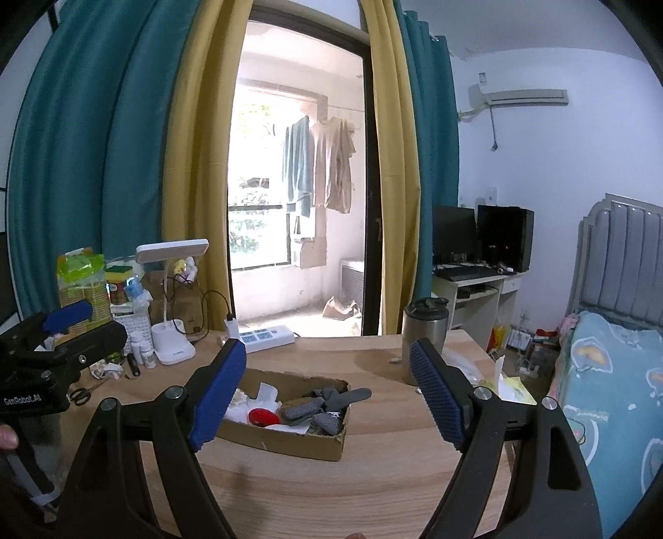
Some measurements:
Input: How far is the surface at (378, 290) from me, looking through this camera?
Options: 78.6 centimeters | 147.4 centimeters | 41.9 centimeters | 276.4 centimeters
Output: 147.4 centimeters
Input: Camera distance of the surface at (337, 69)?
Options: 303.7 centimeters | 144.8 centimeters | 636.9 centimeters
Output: 144.8 centimeters
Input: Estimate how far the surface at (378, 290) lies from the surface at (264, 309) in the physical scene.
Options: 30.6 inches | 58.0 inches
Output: 58.0 inches
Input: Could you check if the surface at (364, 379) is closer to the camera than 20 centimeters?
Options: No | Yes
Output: No
